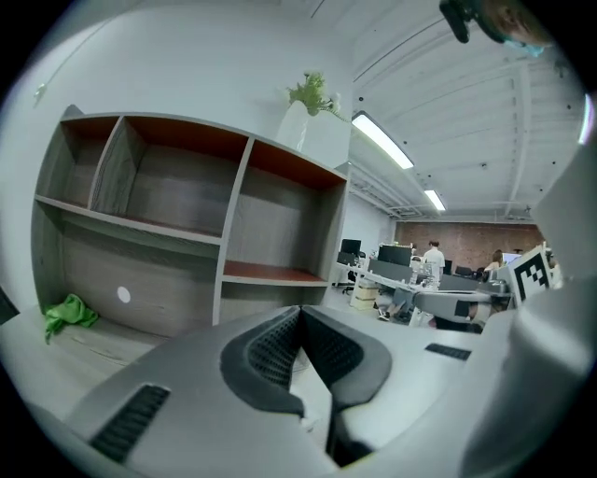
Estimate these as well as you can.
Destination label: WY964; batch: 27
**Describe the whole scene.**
A grey wood-look shelf unit with reddish-brown surfaces stands against a white wall, with a crumpled green cloth at its lower left and a white vase of greenery on top. The gripper's dark, textured fingers fill the lower middle of the view. On the right is an office with desks, monitors, a few people and ceiling lights.

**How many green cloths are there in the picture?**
There is one green cloth.

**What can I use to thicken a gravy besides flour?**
A cornstarch slurry.

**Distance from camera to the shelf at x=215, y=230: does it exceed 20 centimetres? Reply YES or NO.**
YES

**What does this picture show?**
It shows a wide, fisheye view past a gripper's dark fingers toward a grey wooden shelf unit, with an office in the background.

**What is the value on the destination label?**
WY964

